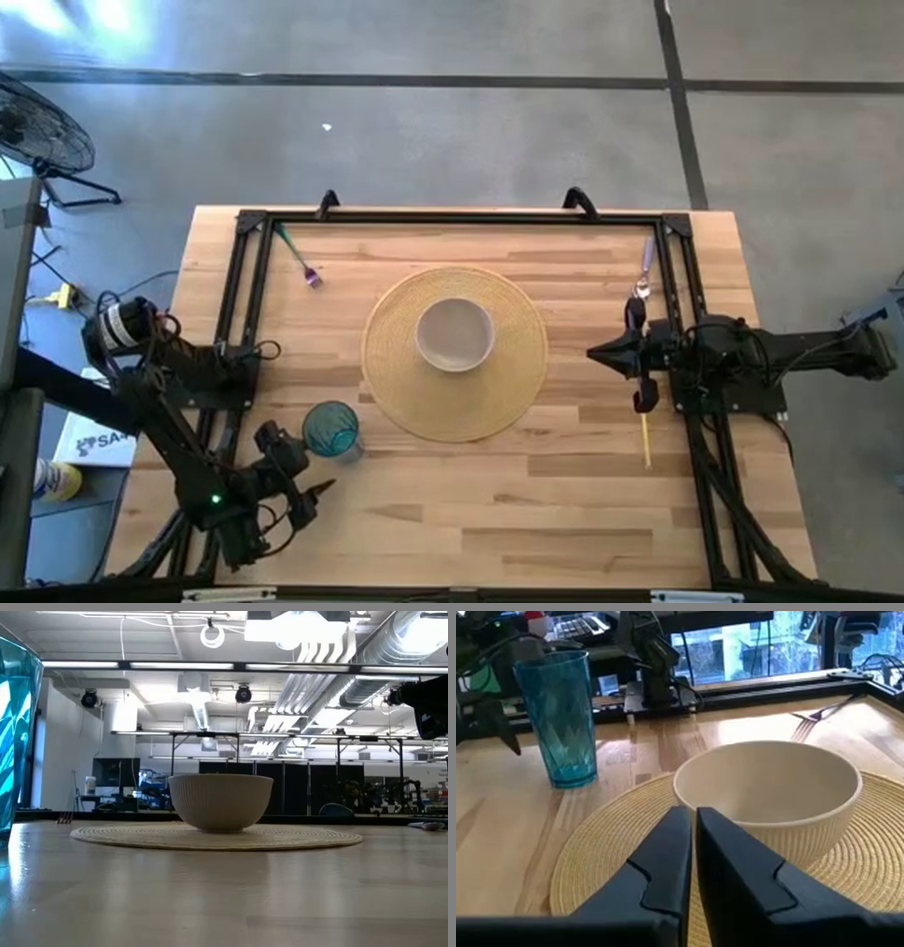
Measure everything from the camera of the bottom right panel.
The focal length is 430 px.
Sideways, where's the bowl @ (767, 792) compared to the fingertips? No need to be exact.
=> 9 centimeters to the right
How far is the bowl @ (767, 792) in front of your fingers, counting only the gripper's forward direction? No need to be exact.
=> 26 centimeters
